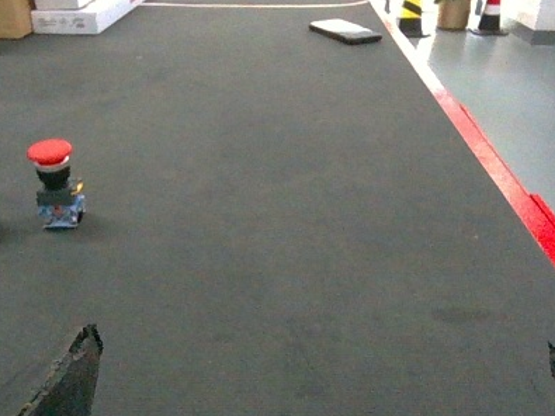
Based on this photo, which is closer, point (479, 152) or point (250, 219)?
point (250, 219)

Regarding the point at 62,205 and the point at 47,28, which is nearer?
the point at 62,205

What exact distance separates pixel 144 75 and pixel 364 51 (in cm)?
41.4

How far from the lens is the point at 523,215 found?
0.57 meters

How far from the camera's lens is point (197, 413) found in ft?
1.14

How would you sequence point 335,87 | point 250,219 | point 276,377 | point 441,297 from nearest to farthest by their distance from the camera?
1. point 276,377
2. point 441,297
3. point 250,219
4. point 335,87

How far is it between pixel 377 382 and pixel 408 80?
0.66 m

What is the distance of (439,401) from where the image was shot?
360mm

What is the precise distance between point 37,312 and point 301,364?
8.05 inches

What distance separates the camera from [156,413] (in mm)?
348

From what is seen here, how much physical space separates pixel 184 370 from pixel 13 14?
3.240 feet

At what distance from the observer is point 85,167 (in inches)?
25.35

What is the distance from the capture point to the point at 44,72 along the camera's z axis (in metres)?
0.95

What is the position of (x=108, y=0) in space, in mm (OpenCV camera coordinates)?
(-371, -457, 1246)

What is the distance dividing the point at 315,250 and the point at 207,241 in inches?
3.88

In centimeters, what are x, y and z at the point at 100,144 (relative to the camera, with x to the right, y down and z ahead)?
(-22.0, -8.0, 70.4)

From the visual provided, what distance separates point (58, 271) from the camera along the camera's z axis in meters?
0.47

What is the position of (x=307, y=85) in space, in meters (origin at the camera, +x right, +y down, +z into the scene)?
(0.047, -0.197, 0.912)

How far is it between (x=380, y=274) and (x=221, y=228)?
15.5cm

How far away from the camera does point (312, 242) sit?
1.698 ft

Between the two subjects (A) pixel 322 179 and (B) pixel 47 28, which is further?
(B) pixel 47 28

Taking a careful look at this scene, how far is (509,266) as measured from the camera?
1.600 feet

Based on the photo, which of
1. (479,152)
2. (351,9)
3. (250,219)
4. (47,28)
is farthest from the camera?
(351,9)
